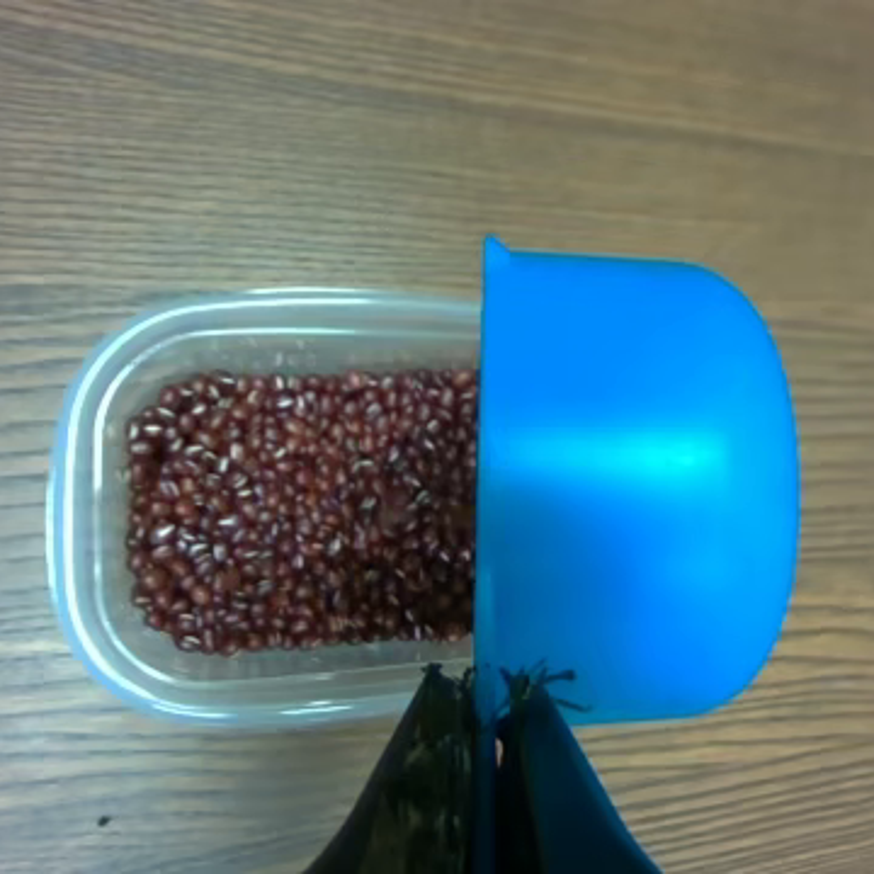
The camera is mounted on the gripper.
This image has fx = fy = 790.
Exercise: find the lateral displacement from the fingertips to the small blue scoop @ 637,426. Right: 1.8 centimeters
Distance the end effector must still advance to draw level with the small blue scoop @ 637,426? 2.6 centimeters
Please report the up or down distance, in the wrist camera image, between the gripper's pointing line and the small blue scoop @ 637,426. Up: 2.7 centimeters
